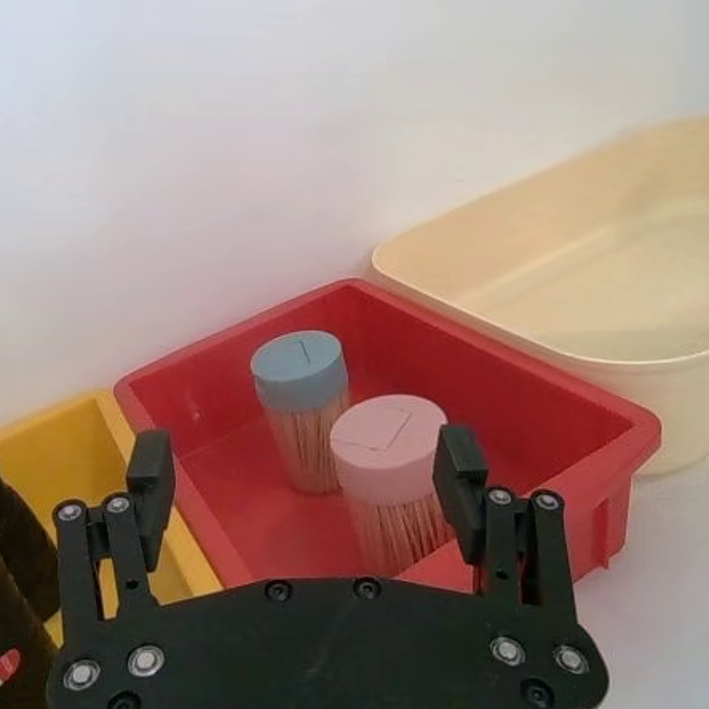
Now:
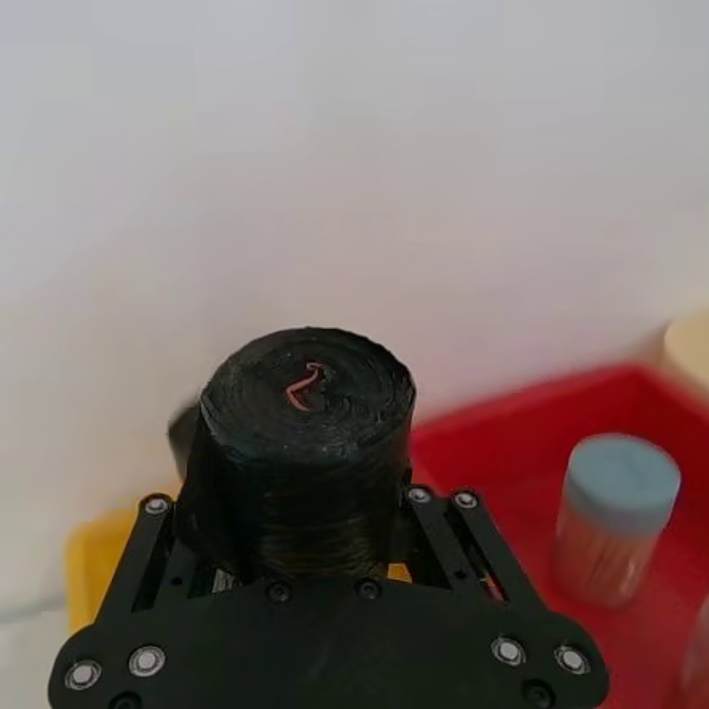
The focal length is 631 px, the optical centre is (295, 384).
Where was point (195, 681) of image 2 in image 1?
on the gripper
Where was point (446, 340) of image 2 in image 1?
[175, 341]
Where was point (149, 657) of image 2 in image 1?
on the gripper
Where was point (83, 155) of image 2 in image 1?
out of view
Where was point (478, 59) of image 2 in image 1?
[114, 93]
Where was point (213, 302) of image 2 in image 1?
out of view
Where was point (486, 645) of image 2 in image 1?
on the gripper
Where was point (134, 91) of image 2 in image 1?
out of view
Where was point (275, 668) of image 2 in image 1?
on the gripper
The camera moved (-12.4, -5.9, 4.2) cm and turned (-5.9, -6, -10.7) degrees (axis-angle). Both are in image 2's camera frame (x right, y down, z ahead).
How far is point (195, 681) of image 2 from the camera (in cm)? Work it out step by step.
In image 1: it moves with the camera, so can't triangulate
Estimated depth: about 10.3 cm
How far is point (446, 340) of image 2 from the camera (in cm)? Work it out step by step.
In image 1: (175, 341)
Lens distortion: small
Corrected for the turn = (175, 341) rotated by (5.9, 6, 10.7) degrees = (257, 261)
Shift in x = 257 - 446 = -189 px
Pixels from centre = 257 - 295 = -38 px
Depth = (focal length * move right - pixels from centre * move ahead) / shift = (631 * (-12.4) - (-38) * 4.2) / (-189) = (-7824.4 - (-159.6)) / (-189) = -7664.8 / (-189) = 40.6 cm
